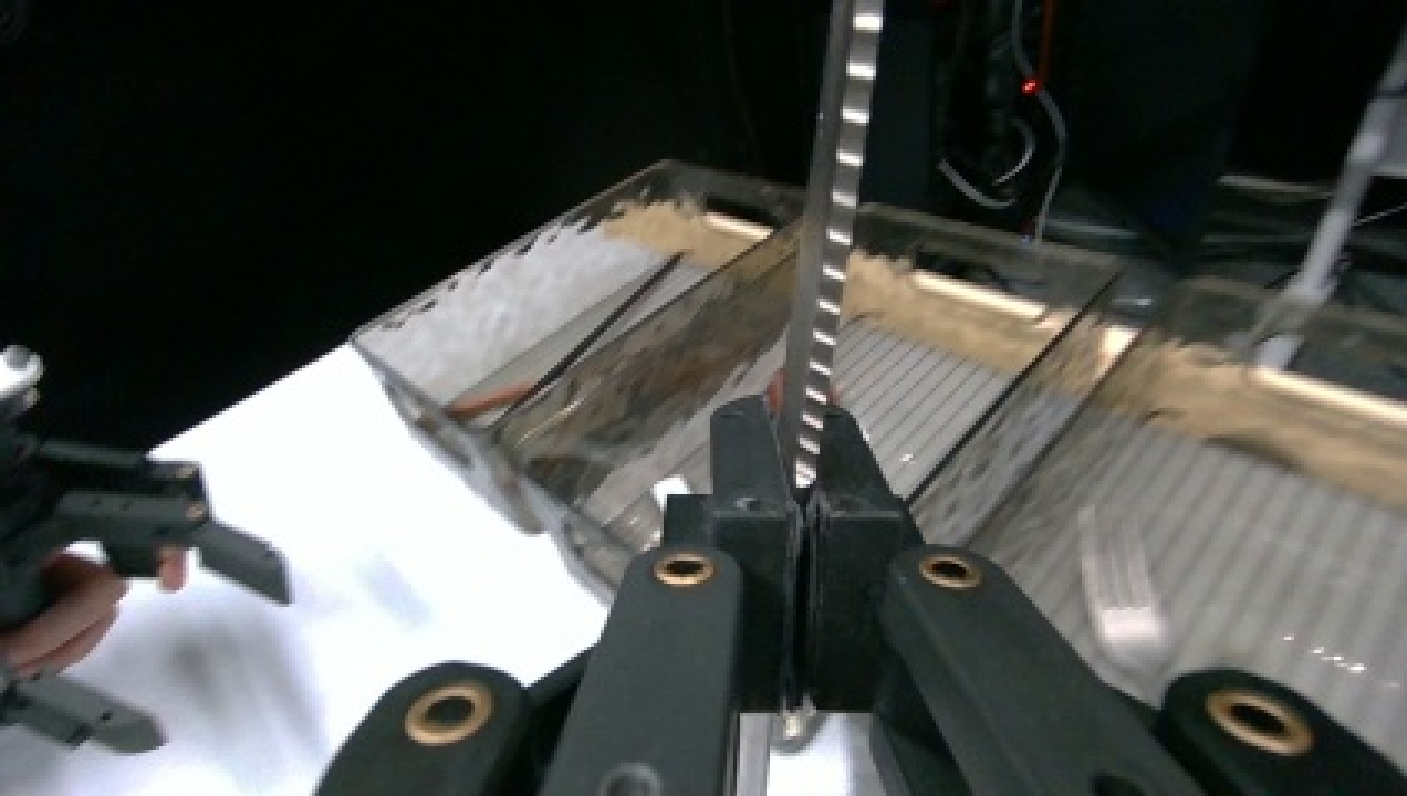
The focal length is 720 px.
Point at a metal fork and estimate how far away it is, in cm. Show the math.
Location: (1119, 592)
Edge pixels: (1088, 611), (1155, 591)
Apparent size = √((1155 − 1088)² + (611 − 591)²) = 70 px
Real size ≈ 2.8 cm
Distance from the camera = focal length × real size ÷ apparent size = 720 × 2.8 ÷ 70 = 28.8 cm
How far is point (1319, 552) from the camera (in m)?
0.291
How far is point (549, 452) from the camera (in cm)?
35.9
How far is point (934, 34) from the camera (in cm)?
122.5
